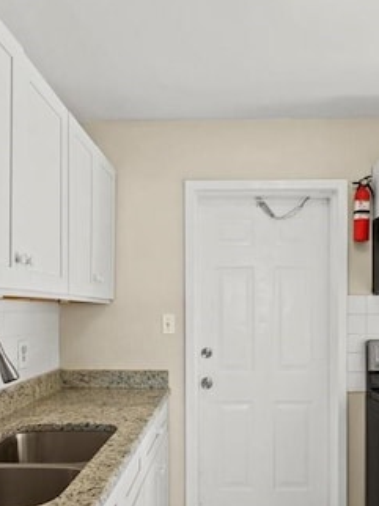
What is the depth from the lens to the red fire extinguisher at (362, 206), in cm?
335.6
